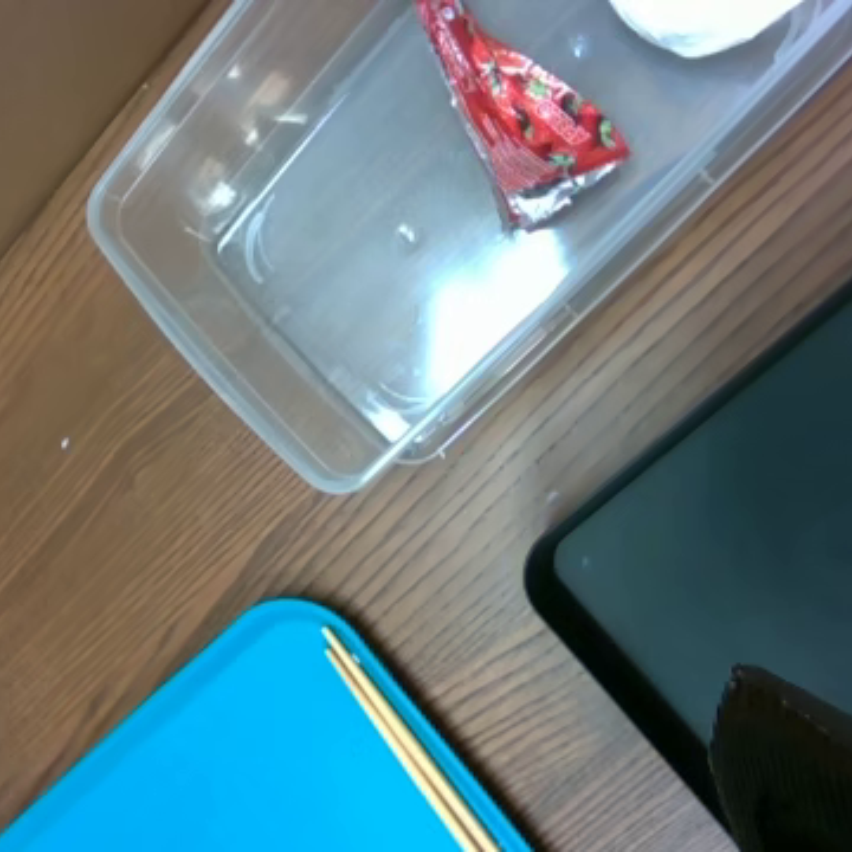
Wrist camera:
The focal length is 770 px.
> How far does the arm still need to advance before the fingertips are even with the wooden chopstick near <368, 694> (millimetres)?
Something like 247mm.
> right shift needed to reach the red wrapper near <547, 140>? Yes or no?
Yes
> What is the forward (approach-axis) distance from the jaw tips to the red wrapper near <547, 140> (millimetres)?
Something like 318mm.
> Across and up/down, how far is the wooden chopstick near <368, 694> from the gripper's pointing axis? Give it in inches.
It's 0.5in to the right and 9.3in down in the gripper's frame.
